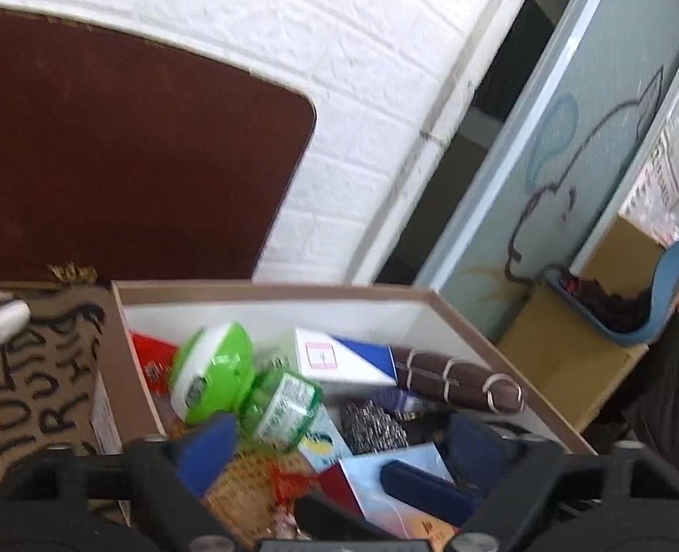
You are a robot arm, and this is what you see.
(1) Checking: how far is the spot at pixel <676, 424> from the dark brown panel at <80, 155>? Report lengths in cm.
Solution: 168.6cm
(2) distance the spot at pixel <564, 14> and the spot at pixel <286, 416>
Report lengths in cm.
Solution: 75.7cm
(3) Depth of the dark brown panel at <80, 155> from the viewer? Report lengths in cm.
Solution: 30.4cm
